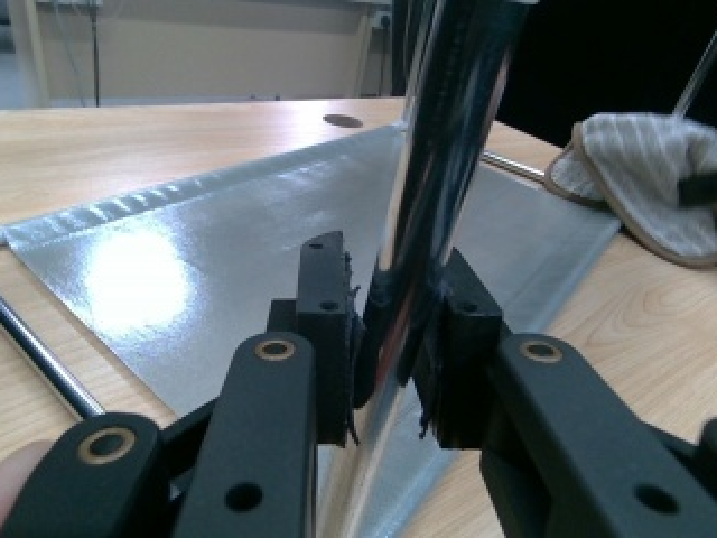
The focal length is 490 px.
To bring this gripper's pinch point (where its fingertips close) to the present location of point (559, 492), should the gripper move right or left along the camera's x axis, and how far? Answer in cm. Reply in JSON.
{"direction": "right", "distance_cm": 2.6}

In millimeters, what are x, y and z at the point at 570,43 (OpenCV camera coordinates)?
(520, -556, 1228)

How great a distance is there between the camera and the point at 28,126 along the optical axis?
1.366ft

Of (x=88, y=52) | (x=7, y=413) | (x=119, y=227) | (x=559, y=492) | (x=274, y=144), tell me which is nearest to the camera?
(x=559, y=492)

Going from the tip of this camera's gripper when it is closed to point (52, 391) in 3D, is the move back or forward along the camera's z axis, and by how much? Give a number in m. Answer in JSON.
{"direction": "forward", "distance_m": 0.089}

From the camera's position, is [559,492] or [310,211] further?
[310,211]

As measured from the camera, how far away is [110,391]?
20.4cm

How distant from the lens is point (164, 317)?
24.8 cm

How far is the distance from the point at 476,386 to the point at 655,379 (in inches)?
9.77

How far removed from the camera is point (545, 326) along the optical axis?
304 mm

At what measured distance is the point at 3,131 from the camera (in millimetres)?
398

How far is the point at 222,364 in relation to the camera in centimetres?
22.9

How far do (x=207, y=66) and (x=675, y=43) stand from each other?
4.299 feet

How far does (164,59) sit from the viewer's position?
59.38 inches

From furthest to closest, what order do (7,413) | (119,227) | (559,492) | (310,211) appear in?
(310,211) > (119,227) > (7,413) > (559,492)

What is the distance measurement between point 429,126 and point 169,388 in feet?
0.601

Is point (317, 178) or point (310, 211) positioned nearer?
point (310, 211)

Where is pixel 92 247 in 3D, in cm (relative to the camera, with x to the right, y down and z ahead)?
(-16.2, -1.3, 28.5)

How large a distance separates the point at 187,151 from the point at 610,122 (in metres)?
0.378

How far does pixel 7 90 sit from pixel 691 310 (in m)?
2.875

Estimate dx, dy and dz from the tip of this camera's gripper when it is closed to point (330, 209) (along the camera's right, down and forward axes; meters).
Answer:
(-0.020, -0.042, 0.275)

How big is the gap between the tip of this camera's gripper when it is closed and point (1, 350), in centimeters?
19.3

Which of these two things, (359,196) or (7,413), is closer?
(7,413)

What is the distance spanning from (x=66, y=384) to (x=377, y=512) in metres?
0.139

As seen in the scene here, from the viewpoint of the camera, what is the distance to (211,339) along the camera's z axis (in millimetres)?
241

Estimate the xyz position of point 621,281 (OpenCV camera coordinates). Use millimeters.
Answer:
(193, 9, 369)

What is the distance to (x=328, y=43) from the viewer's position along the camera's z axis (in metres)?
1.846
